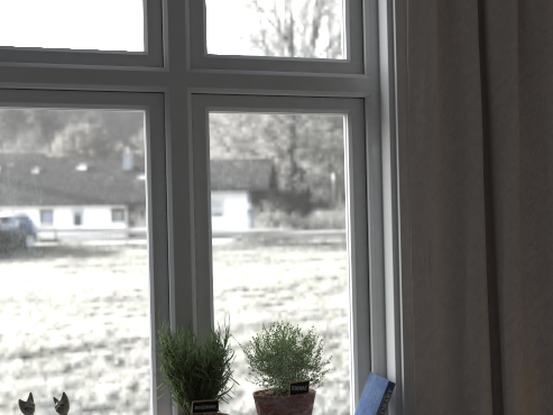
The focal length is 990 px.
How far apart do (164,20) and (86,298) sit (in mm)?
702

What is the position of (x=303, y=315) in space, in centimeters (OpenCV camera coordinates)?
(7, 28, 258)

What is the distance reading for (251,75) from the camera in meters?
2.52

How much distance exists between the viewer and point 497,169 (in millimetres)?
2443

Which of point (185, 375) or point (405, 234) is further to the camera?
point (405, 234)

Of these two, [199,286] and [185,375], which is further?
[199,286]

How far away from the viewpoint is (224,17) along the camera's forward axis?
257 centimetres

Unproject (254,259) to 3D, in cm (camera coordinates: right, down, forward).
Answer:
(-6, 13, 256)

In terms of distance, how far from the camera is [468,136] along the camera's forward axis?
2.44 metres

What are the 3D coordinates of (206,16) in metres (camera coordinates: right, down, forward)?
(-0.17, -0.48, 2.56)

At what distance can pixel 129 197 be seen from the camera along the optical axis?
2.49 m

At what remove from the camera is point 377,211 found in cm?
259

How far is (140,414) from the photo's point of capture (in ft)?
8.11

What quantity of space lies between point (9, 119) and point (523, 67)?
1.27 meters

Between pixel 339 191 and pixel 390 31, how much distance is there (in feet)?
1.41

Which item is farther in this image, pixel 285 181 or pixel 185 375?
pixel 285 181

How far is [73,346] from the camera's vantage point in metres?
2.44

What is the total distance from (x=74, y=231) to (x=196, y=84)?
464mm

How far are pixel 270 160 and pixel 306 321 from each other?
425mm

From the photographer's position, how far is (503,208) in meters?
2.43

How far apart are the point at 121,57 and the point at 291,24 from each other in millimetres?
446
